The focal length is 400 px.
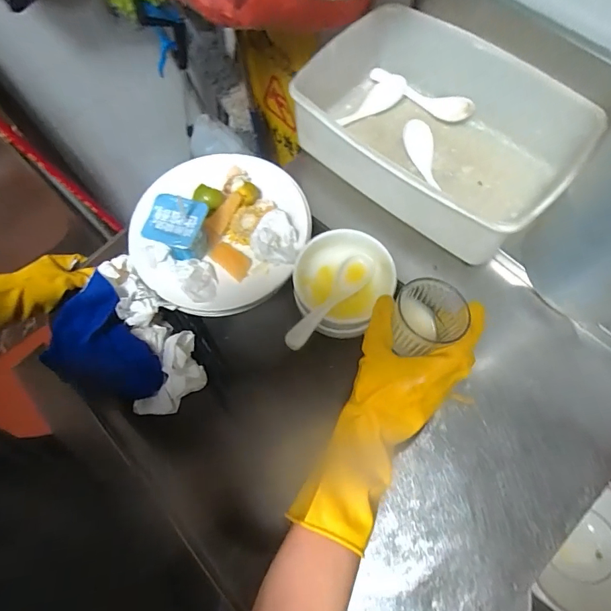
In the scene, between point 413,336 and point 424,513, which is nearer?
point 413,336

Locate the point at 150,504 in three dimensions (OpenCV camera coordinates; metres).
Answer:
(-0.171, 0.219, 0.435)

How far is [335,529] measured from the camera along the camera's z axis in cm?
33.0

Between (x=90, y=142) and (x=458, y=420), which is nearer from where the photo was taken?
(x=458, y=420)

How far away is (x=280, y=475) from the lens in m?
0.452

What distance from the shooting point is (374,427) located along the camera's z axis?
0.376 metres

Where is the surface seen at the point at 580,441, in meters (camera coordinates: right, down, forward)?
(0.308, 0.153, 0.452)

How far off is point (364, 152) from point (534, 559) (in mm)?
482

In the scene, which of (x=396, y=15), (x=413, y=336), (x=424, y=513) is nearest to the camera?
(x=413, y=336)

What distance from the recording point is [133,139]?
3.836 ft

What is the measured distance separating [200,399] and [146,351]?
8.7cm

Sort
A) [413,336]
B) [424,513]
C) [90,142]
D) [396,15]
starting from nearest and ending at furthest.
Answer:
[413,336]
[424,513]
[396,15]
[90,142]

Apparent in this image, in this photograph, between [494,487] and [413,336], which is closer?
[413,336]

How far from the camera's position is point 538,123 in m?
0.546

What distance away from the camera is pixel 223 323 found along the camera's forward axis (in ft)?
1.687

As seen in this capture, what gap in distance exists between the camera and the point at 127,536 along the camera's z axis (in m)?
0.416

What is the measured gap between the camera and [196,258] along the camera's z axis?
496mm

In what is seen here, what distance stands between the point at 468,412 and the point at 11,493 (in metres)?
0.509

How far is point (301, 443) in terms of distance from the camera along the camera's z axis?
46.4 cm

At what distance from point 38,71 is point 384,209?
0.935 m

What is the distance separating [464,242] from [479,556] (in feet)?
1.143

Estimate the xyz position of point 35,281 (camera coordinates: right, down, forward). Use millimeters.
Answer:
(-330, -29, 487)

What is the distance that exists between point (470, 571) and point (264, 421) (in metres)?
0.269
